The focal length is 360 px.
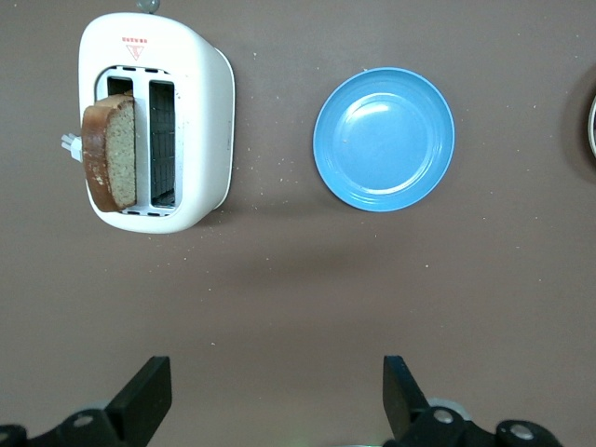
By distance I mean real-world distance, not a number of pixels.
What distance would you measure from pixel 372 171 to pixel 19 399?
73.4cm

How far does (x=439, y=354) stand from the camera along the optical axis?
2.044 ft

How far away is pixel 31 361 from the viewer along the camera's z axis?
0.623 metres

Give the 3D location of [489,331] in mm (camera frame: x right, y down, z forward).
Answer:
(321, 177, 612)

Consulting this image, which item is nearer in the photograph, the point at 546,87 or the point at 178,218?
the point at 178,218

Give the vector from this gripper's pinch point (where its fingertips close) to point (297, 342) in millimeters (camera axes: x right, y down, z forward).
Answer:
(4, 133, 450)

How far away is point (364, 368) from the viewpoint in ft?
2.065

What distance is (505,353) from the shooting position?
62.4 centimetres

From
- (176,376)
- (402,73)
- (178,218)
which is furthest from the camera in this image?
(176,376)

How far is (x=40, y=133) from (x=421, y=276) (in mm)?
618

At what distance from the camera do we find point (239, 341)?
0.614 metres

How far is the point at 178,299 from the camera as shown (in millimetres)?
593

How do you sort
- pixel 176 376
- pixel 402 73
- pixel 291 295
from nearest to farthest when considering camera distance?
pixel 402 73
pixel 291 295
pixel 176 376

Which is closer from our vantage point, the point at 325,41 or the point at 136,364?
the point at 325,41

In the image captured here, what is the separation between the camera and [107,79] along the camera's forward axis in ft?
1.175

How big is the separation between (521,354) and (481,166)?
13.56 inches

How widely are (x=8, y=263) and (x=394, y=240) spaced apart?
2.027ft

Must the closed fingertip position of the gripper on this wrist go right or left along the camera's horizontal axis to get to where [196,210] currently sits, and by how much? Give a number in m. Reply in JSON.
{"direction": "left", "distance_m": 0.105}

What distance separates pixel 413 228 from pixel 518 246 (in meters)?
0.175

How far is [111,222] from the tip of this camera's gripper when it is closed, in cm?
30.7

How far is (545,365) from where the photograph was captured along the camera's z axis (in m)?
0.631

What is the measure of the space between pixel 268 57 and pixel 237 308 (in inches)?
15.29

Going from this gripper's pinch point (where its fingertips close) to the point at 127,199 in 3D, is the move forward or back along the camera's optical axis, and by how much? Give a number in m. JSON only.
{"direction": "forward", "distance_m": 0.199}

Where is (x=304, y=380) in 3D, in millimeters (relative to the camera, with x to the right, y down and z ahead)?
(7, 270, 635)

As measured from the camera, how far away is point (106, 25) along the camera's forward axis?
1.122 feet

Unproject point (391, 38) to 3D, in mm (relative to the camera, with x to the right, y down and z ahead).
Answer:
(124, -260, 493)

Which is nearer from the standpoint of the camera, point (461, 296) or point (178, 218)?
point (178, 218)
